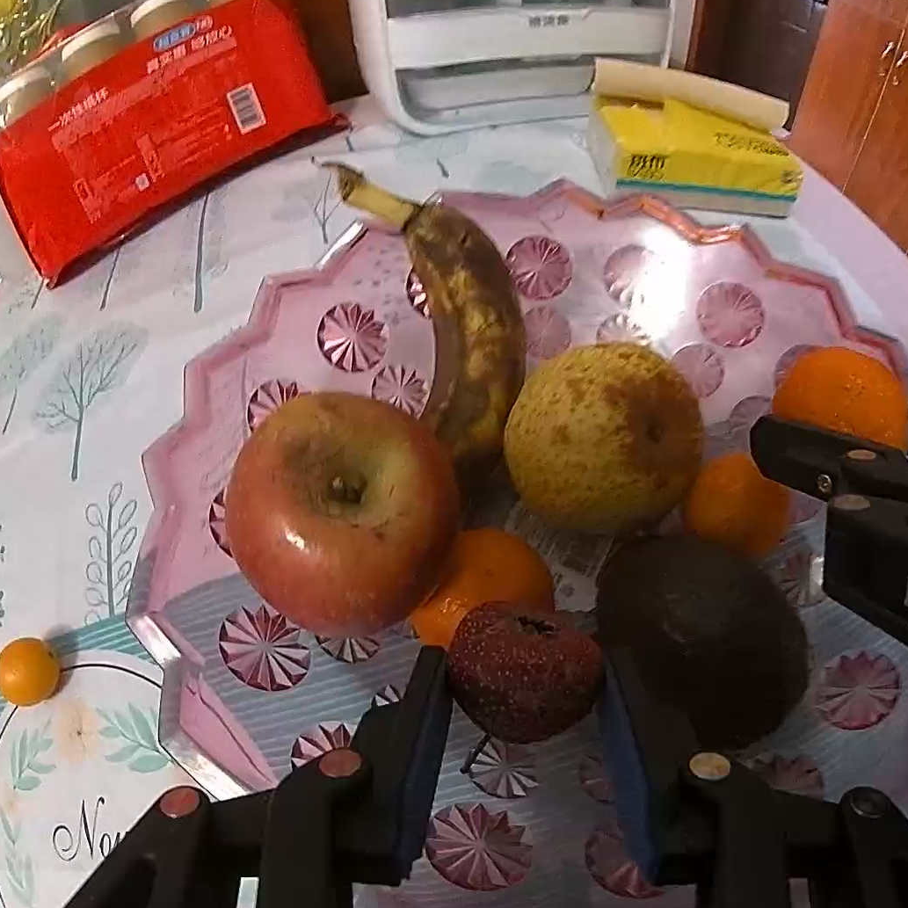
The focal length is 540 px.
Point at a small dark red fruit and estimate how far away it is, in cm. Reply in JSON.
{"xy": [524, 671], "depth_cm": 10.2}
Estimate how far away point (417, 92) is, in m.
0.313
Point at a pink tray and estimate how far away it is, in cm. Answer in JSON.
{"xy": [273, 301], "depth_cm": 17.3}
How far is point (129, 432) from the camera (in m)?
0.232
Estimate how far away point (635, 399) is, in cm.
15.9
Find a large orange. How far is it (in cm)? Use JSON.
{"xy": [840, 394], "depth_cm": 12.8}
